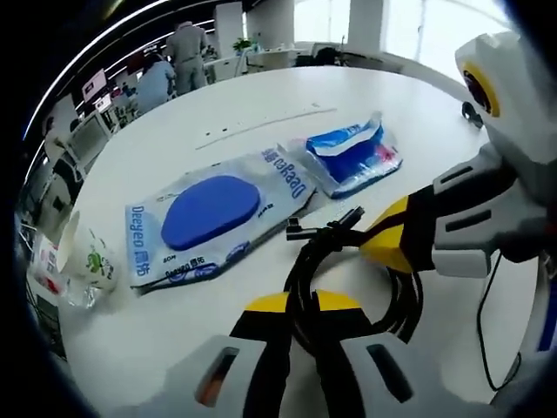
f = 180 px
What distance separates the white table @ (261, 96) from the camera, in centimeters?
41 centimeters or so.

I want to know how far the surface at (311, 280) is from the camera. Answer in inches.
About 6 inches.

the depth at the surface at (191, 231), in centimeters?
Its depth is about 16 centimeters.

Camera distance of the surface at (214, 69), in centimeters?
Depth: 183 centimeters.

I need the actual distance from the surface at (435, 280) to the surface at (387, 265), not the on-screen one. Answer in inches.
Around 3 inches, point to point.

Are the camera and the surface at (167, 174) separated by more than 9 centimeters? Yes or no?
yes

